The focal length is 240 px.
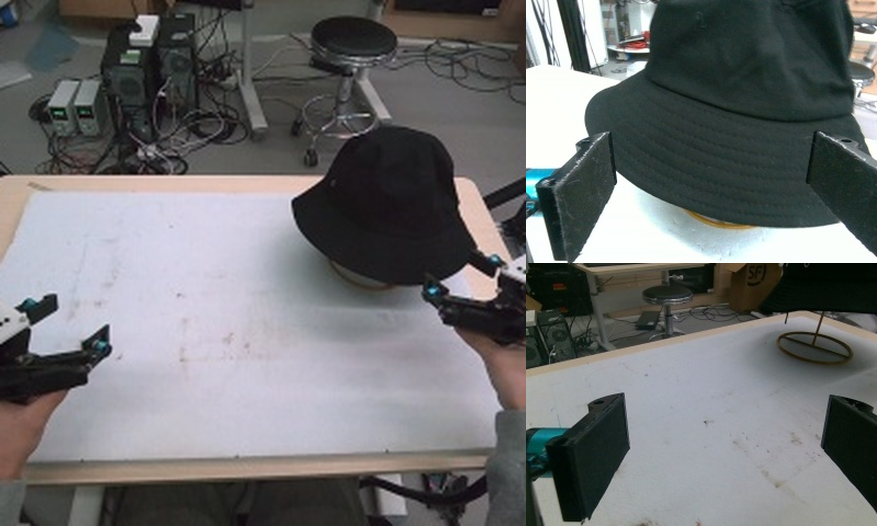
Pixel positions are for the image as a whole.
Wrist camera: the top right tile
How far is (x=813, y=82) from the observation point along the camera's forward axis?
0.17 meters

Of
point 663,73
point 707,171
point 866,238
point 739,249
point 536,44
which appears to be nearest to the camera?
point 866,238

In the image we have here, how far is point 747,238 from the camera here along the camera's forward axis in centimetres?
25.1

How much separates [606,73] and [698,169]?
2.64 m

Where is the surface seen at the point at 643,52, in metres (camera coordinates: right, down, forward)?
(-0.699, -0.961, 2.835)

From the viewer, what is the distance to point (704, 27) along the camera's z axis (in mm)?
160

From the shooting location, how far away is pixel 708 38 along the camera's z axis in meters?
0.16

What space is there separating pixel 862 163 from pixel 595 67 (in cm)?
272.3

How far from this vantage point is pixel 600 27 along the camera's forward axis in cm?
229.1

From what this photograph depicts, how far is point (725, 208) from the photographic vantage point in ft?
0.48

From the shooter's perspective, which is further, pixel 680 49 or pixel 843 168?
pixel 680 49

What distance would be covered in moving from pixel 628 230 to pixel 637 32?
323.4 centimetres

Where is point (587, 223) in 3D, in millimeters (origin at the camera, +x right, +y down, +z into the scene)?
(-36, 29, 74)

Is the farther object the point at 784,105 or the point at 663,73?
the point at 663,73

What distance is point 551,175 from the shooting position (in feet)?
0.20

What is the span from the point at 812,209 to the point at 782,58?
97mm

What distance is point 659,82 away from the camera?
18.8 centimetres
